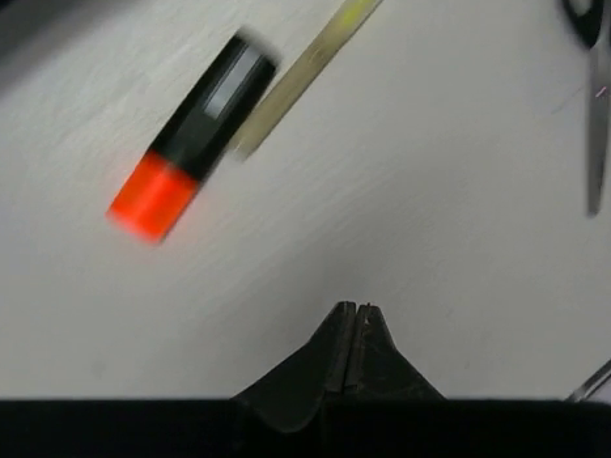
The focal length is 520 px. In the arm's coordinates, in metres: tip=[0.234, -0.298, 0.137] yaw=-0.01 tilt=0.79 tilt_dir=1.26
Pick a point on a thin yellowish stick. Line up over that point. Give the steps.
Thin yellowish stick: pixel (310, 60)
Spot straight below the gripper: (298, 258)
Gap right in the image ≈ 0.006 m
Gap up in the image ≈ 0.097 m
Image right, in the arm's axes = (cos(yaw), sin(yaw)) = (cos(-0.01), sin(-0.01)) = (1.000, -0.010)
Image up, in the arm's axes = (-sin(yaw), cos(yaw)) = (0.010, 1.000)
Move = gap right · image right + gap up · image up = 0.006 · (1.000, -0.010) + 0.097 · (0.010, 1.000) = (0.007, 0.097) m
Goal = tip + move = (0.234, -0.298) + (0.007, 0.097) = (0.241, -0.201) m
Distance to move = √(0.007² + 0.097²) = 0.097 m
Already lined up (within 0.02 m)? 0.097 ≥ 0.02, so no
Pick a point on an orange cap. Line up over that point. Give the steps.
Orange cap: pixel (192, 136)
Spot straight below the gripper: (298, 258)
Gap right in the image ≈ -0.050 m
Gap up in the image ≈ 0.060 m
Image right, in the arm's axes = (cos(yaw), sin(yaw)) = (cos(-0.01), sin(-0.01)) = (1.000, -0.010)
Image up, in the arm's axes = (-sin(yaw), cos(yaw)) = (0.010, 1.000)
Move = gap right · image right + gap up · image up = -0.050 · (1.000, -0.010) + 0.060 · (0.010, 1.000) = (-0.049, 0.060) m
Goal = tip + move = (0.234, -0.298) + (-0.049, 0.060) = (0.185, -0.238) m
Distance to move = √((-0.049)² + 0.060²) = 0.077 m
Already lined up (within 0.02 m)? 0.077 ≥ 0.02, so no
